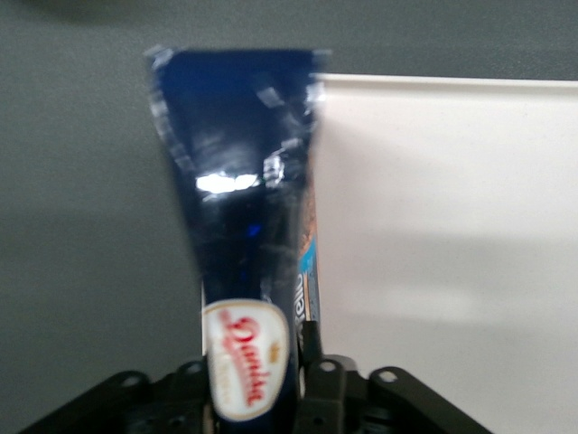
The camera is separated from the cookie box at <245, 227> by 8.3 centimetres.
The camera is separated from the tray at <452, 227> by 20.9 centimetres.
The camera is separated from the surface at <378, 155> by 20.4 centimetres.
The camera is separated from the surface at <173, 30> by 19.7 centimetres.
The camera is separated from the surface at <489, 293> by 21.5 centimetres.
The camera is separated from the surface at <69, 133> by 21.2 centimetres.
